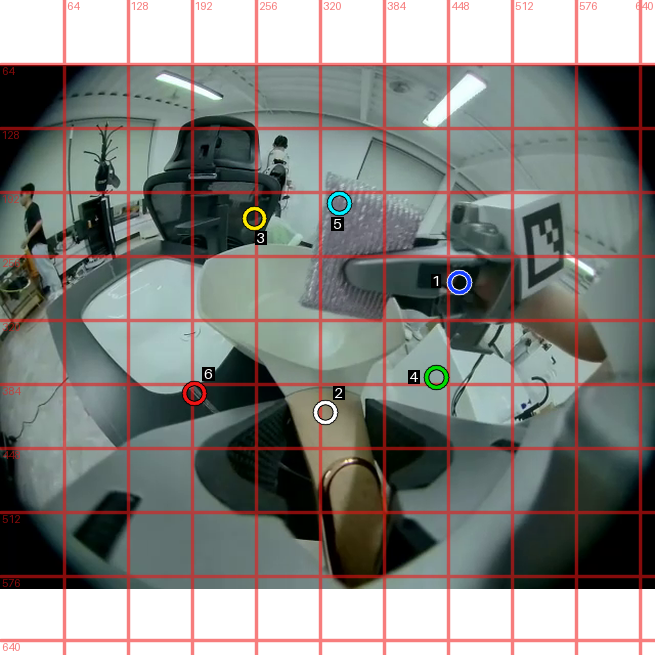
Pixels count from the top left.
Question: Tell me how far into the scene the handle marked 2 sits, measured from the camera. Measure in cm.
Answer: About 8.3 cm from the camera.

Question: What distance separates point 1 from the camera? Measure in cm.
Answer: I'd estimate 9.3 cm.

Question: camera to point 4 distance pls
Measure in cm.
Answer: About 81.4 cm from the camera.

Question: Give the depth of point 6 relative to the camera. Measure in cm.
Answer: 14.6 cm, roughly.

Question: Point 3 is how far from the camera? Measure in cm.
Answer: Point 3 sits about 50.2 cm away.

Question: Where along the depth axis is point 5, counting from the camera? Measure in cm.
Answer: Approximately 10.3 cm.

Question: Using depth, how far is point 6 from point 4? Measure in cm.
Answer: The distance is about 110.3 cm.

